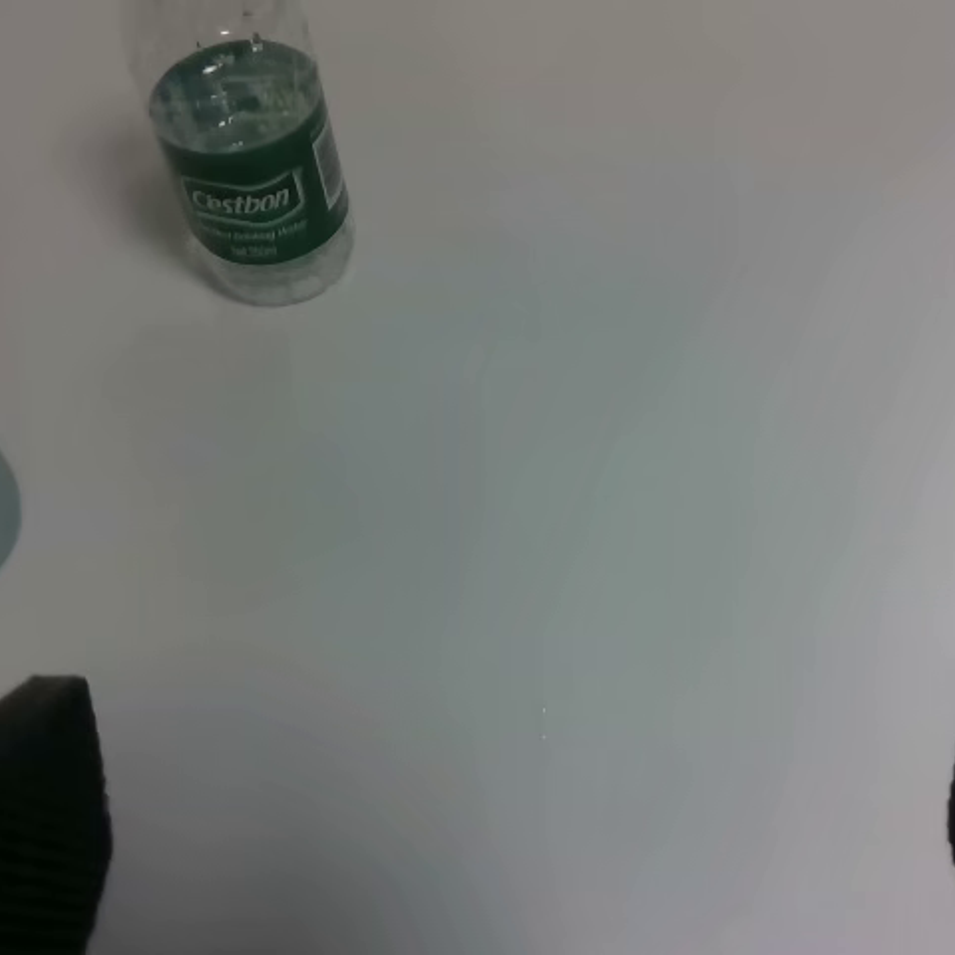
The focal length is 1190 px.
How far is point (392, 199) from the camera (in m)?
0.487
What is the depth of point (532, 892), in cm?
31.9
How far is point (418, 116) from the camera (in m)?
0.517
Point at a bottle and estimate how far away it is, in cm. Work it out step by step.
Pixel: (223, 68)
Endpoints: (167, 162), (329, 122)
Apparent size = sqrt((329 - 167)^2 + (162 - 122)^2) = 167 px
True size ≈ 5.3 cm
Depth = focal length * true size / apparent size = 1190 * 5.3 / 167 = 37.8 cm
